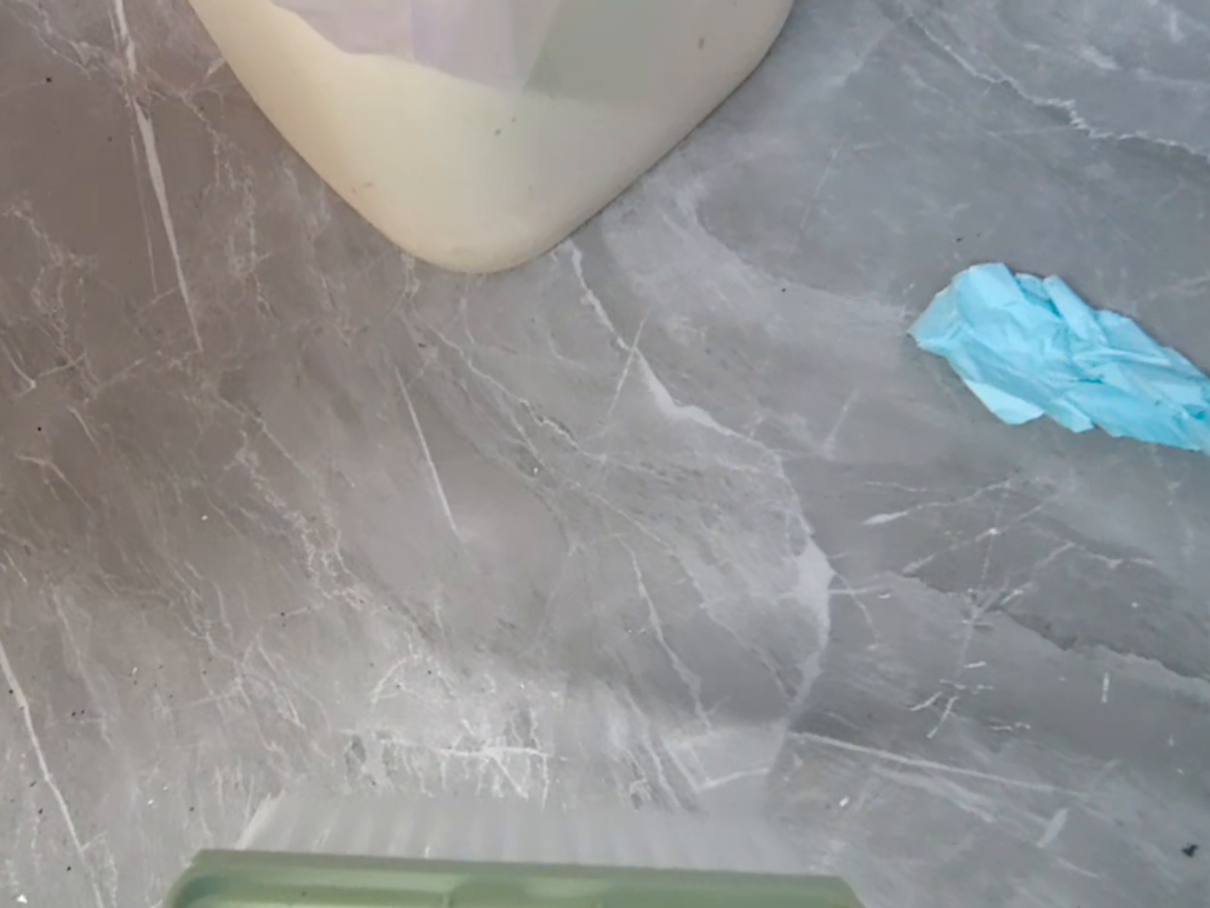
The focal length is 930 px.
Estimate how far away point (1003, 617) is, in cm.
25.1
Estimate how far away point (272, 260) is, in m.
0.353
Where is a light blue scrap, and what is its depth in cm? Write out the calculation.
Pixel: (1063, 360)
Endpoints: (1077, 430), (1130, 319)
Apparent size = sqrt((1130 - 1077)**2 + (430 - 319)**2) = 123 px
Physical size ~ 3.6 cm
Depth = focal length * physical size / apparent size = 930 * 3.6 / 123 = 27.2 cm
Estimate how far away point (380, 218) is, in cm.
30.9
